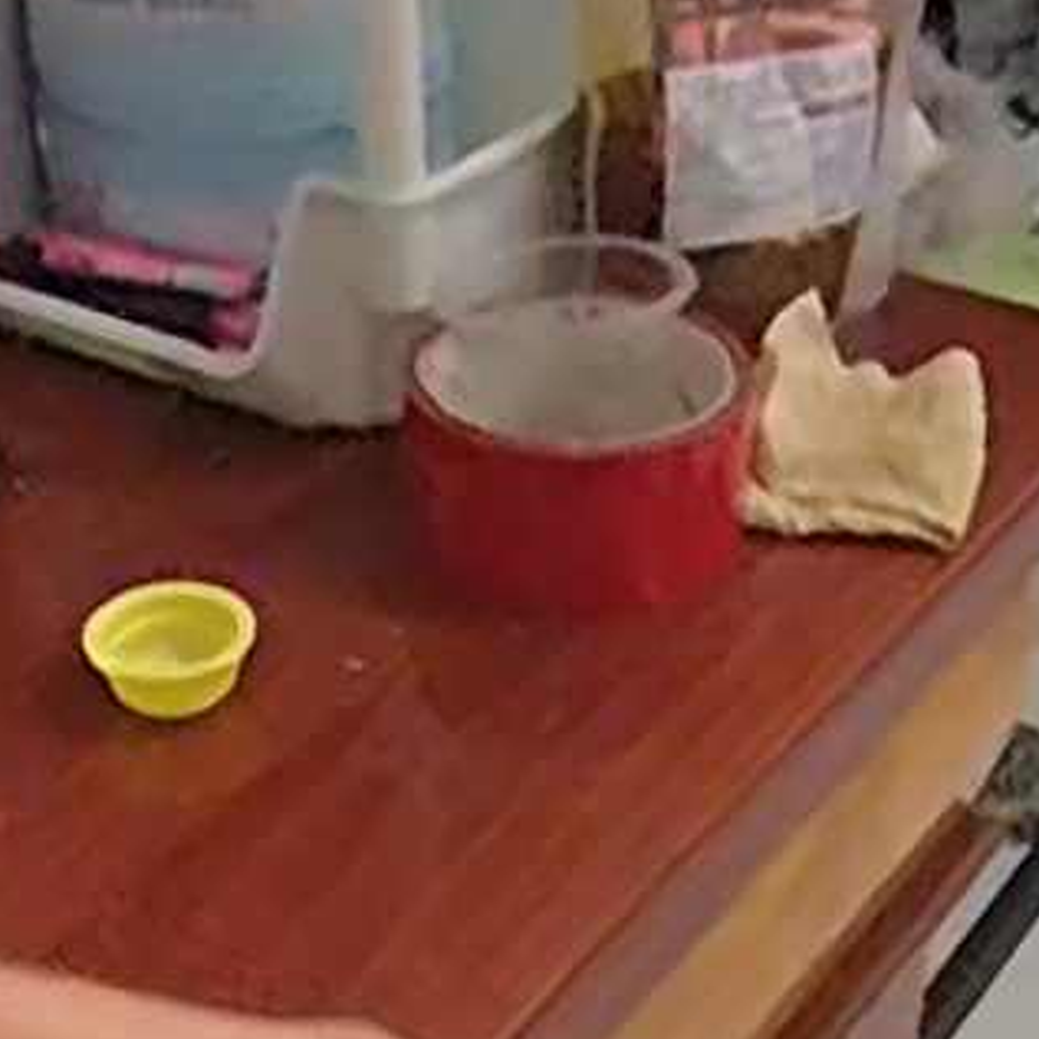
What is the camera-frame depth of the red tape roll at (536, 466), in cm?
54.4
